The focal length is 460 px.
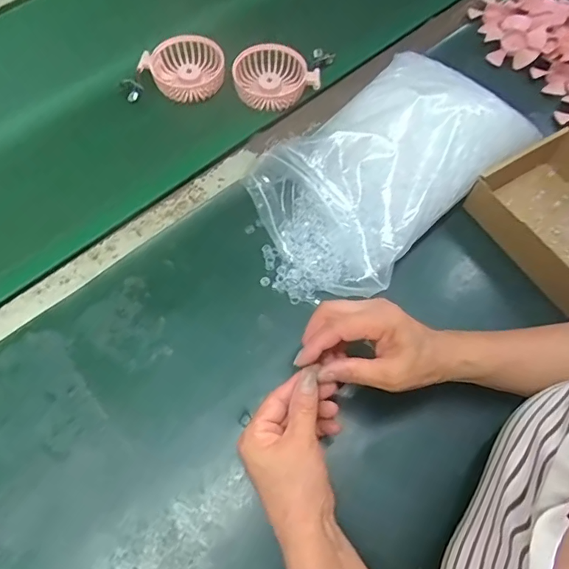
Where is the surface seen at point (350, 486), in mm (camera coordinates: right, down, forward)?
(58, 179, 410)

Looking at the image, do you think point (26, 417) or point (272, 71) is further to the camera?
point (272, 71)

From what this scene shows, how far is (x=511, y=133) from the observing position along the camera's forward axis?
1.636 ft

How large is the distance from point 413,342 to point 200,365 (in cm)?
19.8

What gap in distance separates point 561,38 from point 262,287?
52.7 centimetres

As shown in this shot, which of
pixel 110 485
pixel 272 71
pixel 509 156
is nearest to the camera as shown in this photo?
pixel 110 485

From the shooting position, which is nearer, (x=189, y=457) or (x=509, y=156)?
(x=189, y=457)

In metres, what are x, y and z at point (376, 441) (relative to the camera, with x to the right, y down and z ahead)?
(0.082, 0.141, 0.415)

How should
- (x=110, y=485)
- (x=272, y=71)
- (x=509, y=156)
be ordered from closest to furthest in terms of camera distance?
(x=110, y=485) < (x=509, y=156) < (x=272, y=71)

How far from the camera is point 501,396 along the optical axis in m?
0.404

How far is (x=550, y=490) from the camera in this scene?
0.800ft

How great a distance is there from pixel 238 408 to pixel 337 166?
0.787 feet

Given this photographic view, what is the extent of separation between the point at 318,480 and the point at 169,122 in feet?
1.761

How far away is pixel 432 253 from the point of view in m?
0.498

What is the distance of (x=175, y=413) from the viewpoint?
1.349 feet

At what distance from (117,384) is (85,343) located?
53 mm

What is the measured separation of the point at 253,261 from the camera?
1.575 ft

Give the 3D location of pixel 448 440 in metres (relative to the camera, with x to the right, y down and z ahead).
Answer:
(0.143, 0.136, 0.403)

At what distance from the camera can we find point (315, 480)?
1.049 feet

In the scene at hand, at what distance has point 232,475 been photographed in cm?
39.0

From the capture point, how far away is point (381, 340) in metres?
0.358

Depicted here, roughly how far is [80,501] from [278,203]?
1.086 feet

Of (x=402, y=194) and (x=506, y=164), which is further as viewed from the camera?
(x=506, y=164)
